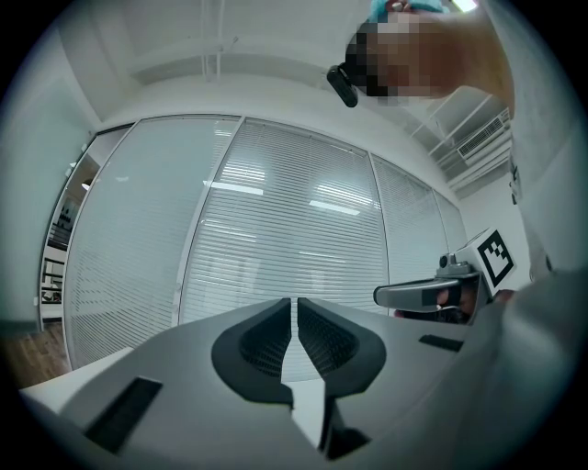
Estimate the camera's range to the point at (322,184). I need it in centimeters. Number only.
85.7
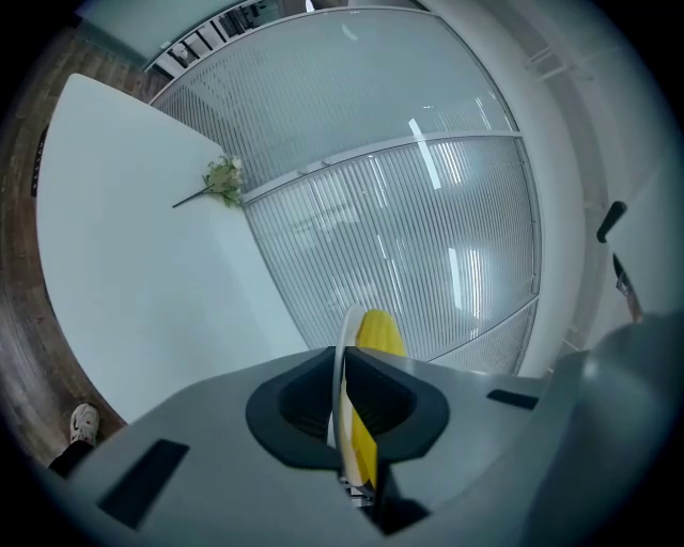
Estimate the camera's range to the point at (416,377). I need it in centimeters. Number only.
6.4
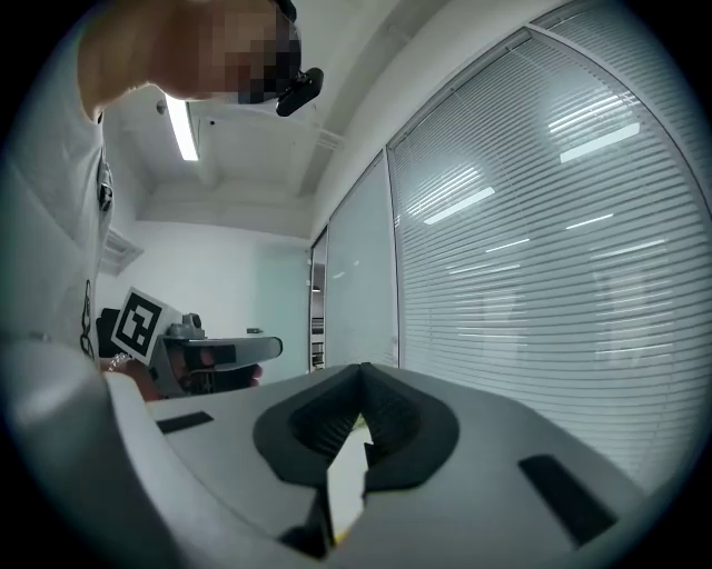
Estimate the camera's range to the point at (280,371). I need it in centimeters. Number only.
223.0
